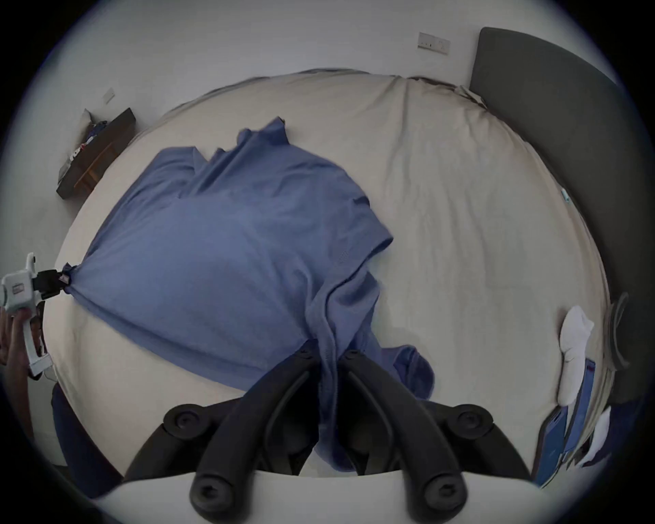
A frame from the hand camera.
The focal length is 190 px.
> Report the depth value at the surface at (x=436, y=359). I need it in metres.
0.137m
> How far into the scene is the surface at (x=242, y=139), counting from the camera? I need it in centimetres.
25.7cm
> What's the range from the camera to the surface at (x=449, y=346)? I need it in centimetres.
14.1cm
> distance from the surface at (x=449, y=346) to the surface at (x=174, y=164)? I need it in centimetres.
51.7cm
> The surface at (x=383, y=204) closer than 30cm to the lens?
Yes
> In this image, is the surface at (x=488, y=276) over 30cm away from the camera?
No
